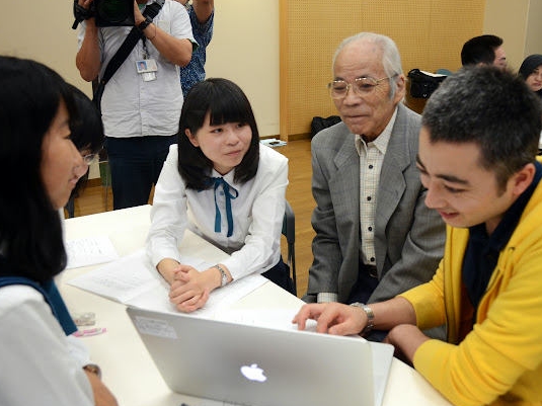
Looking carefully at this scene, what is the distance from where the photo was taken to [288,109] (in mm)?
6491

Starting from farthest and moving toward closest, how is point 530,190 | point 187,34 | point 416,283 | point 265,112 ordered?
point 265,112 > point 187,34 > point 416,283 > point 530,190

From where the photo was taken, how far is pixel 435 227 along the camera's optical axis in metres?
1.55

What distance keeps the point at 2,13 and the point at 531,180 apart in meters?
4.40

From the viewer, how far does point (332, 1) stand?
6.45 m

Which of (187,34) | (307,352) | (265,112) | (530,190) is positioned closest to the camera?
(307,352)

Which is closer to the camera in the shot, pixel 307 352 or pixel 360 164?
pixel 307 352

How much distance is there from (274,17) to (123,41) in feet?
14.2

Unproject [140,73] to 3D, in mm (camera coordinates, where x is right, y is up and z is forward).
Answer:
(-639, 634, 2284)

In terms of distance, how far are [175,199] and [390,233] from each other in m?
0.78

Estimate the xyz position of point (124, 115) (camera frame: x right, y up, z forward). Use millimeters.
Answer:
(-719, 427, 2286)

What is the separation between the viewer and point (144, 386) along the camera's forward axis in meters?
0.99

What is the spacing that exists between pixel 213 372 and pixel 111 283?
0.66m

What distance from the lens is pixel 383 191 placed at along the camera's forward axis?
164 centimetres

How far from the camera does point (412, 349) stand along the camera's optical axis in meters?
1.06

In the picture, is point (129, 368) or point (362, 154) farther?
point (362, 154)

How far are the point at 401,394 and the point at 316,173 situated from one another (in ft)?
3.42

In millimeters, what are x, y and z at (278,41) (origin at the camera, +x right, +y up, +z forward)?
(95, 2182, 6287)

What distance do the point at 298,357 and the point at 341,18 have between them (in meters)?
6.55

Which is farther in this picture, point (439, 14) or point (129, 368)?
point (439, 14)

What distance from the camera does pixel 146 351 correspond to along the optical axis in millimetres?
1103

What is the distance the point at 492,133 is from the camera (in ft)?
2.83

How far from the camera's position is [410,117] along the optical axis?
5.56 ft
